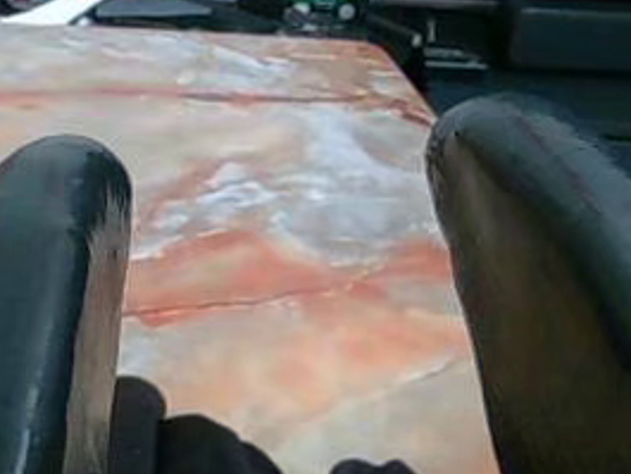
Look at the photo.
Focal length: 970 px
Is the point at (303,325) nearer to the camera than the point at (484,117), or the other way round? Reply in plain English.
The point at (484,117) is in front.
i need the depth for the point at (67,82)
Reply in plain English.
632 millimetres, roughly.
Between the point at (484,117) and the point at (379,156), how far is it? Reply in plain English.
About 495 millimetres apart.
Roughly how far is the point at (463,51) from the point at (67,82) in the actual scene? Reply in plain English.
approx 722 millimetres
In three-dimensional space, how far apart are the point at (294,117) and the point at (303,325)? Reply in plain English.
The distance is about 242 millimetres.
